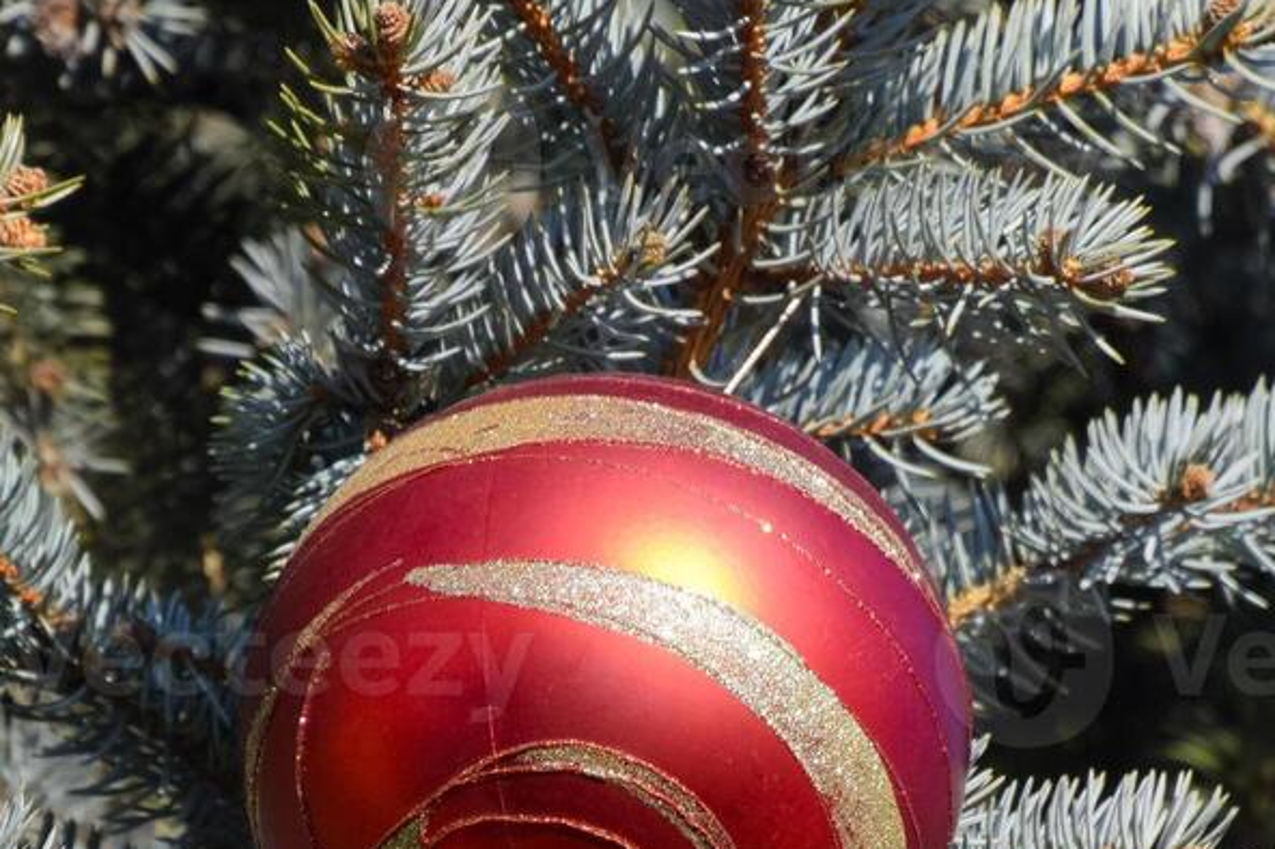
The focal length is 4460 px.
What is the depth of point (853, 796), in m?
0.618
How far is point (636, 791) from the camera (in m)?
0.611
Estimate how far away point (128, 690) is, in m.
0.698
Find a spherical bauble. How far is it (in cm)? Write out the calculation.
Position in the image: (608, 738)
Endpoints: (265, 623), (944, 845)
Span in pixels = sqrt((944 - 265)^2 + (845 - 623)^2) = 714 px
Physical span: about 9.9 cm
Distance from the camera = focal length * physical span / span in pixels = 4460 * 9.9 / 714 = 61.8 cm
